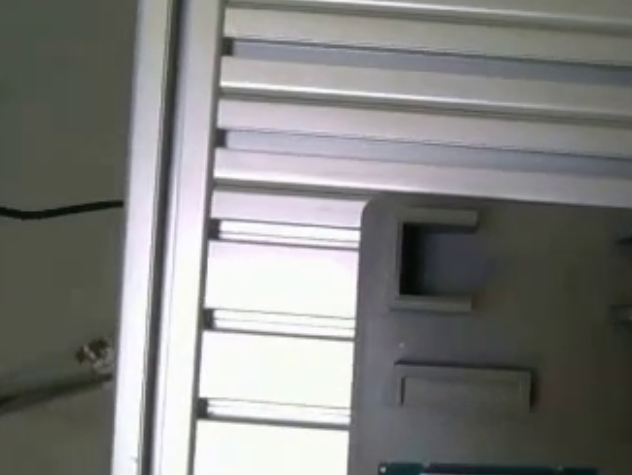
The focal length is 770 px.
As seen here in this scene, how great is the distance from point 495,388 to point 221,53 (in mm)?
188

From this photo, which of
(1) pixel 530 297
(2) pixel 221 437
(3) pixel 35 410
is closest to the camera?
(1) pixel 530 297

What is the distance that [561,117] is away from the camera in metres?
0.33

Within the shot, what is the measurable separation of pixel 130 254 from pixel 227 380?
69 millimetres

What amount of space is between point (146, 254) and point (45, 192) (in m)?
0.97

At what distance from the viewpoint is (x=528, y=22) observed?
336 millimetres

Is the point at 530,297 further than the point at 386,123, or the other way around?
the point at 386,123

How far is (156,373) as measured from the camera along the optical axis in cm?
35.0

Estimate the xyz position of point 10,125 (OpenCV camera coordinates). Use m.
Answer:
(-0.460, -0.166, 1.271)

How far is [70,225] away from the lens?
4.081ft

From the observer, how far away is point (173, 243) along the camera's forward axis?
0.35 metres

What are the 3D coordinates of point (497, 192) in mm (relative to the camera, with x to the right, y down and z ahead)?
(79, -19, 331)

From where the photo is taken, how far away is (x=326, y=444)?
1.094ft

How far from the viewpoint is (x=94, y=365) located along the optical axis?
3.975ft

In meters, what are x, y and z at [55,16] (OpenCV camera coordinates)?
(-0.389, -0.331, 1.275)

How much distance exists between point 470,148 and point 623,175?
0.223ft

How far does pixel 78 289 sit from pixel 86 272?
2.9cm

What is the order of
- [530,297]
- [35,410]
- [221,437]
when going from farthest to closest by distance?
1. [35,410]
2. [221,437]
3. [530,297]

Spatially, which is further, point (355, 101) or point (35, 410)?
point (35, 410)

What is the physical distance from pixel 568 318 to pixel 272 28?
0.18 metres

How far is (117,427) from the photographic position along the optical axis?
346 millimetres

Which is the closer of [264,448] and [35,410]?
[264,448]

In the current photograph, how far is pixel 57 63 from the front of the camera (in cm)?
126.9
